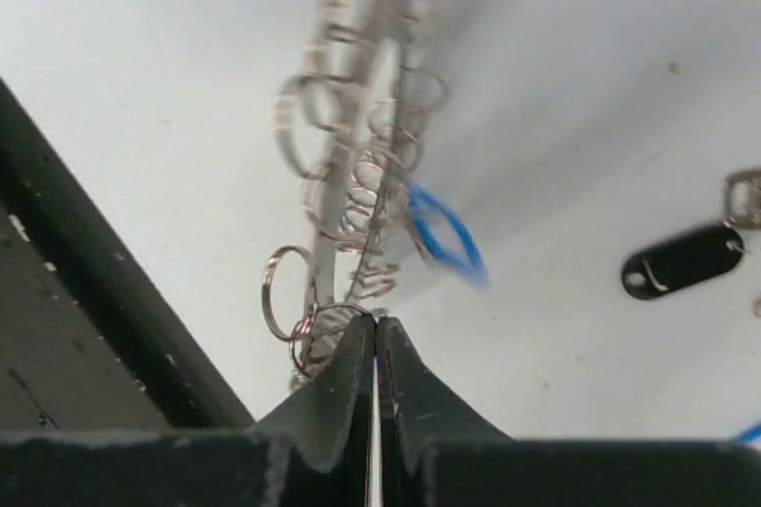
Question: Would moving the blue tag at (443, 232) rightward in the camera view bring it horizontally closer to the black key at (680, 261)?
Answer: yes

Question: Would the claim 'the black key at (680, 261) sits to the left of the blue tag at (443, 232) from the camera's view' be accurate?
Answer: no

